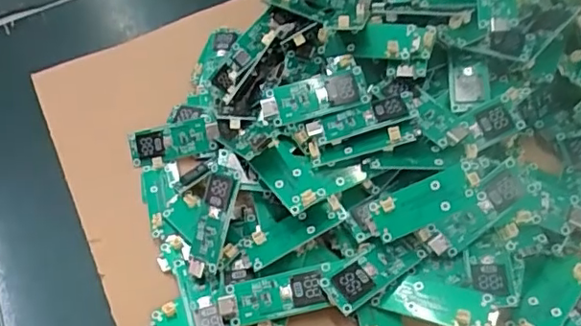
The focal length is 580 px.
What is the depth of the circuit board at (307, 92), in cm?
27.9
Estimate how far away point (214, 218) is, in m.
0.264
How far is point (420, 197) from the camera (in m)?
0.251
